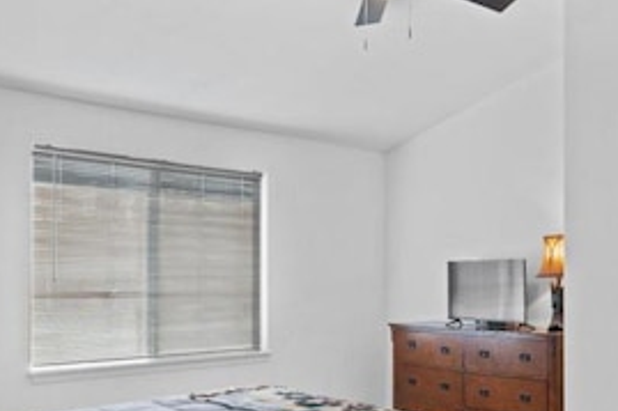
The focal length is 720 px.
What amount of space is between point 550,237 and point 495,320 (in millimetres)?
762

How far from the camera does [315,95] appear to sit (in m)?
4.99

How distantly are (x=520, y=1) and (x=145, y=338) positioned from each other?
10.5 feet

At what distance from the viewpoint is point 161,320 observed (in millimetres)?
5090

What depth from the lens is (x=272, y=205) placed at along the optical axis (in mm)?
5551

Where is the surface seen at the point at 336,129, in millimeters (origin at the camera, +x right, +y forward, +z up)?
(240, 5605, 565)

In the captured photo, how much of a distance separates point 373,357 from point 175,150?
2263 millimetres

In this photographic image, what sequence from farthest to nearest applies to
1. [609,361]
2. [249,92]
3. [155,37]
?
[249,92] > [155,37] > [609,361]

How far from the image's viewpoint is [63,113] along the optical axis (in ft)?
15.7

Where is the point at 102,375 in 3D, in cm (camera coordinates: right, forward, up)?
(-125, 474, -108)

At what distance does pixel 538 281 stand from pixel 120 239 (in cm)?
278

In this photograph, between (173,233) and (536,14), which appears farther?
(173,233)

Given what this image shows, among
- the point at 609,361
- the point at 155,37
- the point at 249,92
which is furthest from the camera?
the point at 249,92

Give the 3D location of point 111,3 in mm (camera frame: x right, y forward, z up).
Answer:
(-903, 3796, 951)

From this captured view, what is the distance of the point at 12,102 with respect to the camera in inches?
182

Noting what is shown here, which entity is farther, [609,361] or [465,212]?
[465,212]

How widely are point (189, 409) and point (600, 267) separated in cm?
213

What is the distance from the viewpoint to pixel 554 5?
4.13 m

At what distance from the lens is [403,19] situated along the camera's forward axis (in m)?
4.19

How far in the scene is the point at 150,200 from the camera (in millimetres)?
5125

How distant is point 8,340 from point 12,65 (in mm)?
1534

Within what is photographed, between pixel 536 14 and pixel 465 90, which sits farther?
pixel 465 90

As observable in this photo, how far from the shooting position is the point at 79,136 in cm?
482
